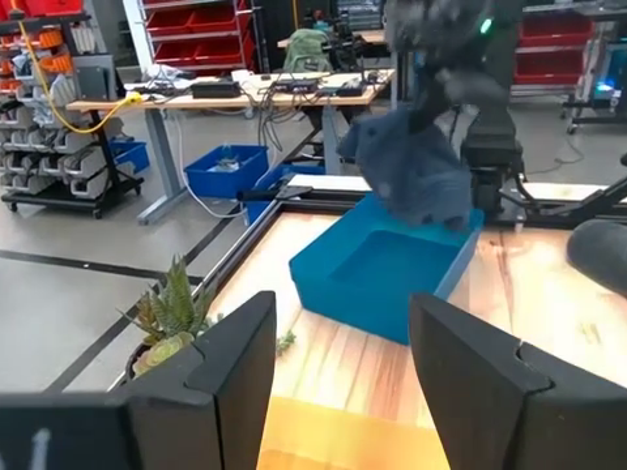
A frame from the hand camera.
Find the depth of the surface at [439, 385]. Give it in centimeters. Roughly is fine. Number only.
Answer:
9
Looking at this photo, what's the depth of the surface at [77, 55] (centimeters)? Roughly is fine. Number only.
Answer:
259
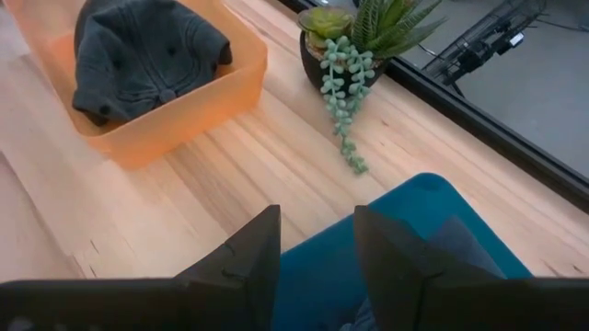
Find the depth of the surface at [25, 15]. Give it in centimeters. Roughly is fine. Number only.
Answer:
34
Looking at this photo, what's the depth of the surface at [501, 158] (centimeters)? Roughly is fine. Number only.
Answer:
33
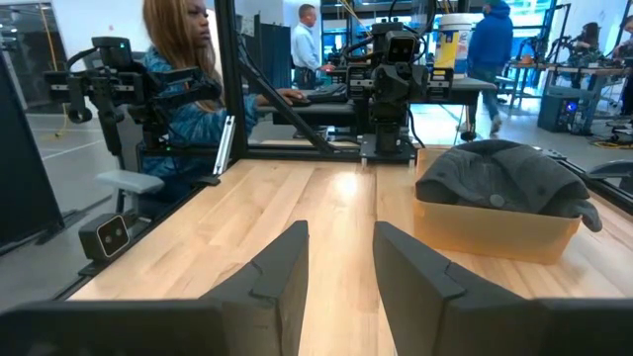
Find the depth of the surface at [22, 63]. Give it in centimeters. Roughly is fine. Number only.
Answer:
342
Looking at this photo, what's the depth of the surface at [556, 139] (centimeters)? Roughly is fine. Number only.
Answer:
356
